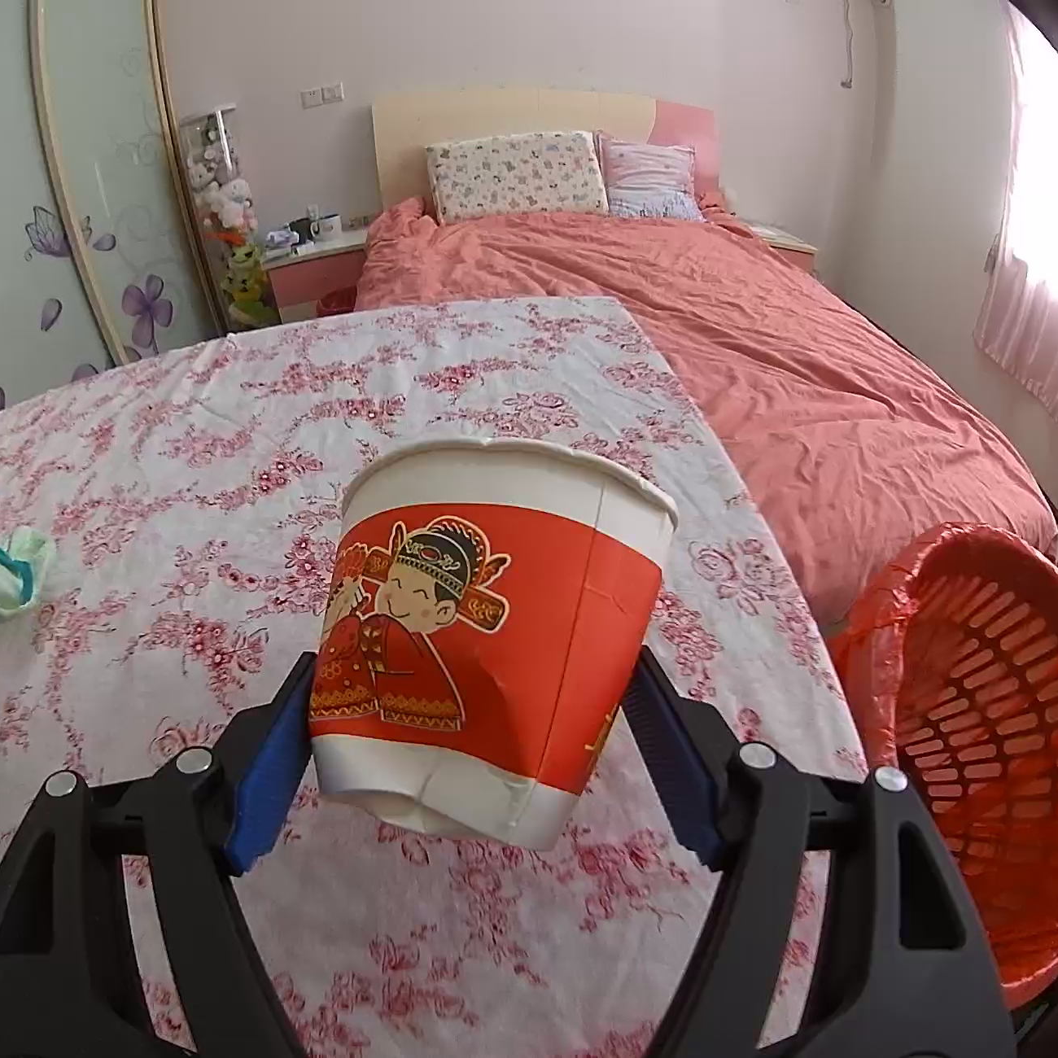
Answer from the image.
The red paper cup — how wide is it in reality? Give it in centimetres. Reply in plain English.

Roughly 6.5 cm.

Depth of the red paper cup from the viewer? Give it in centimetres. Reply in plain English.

It's about 9.2 cm away.

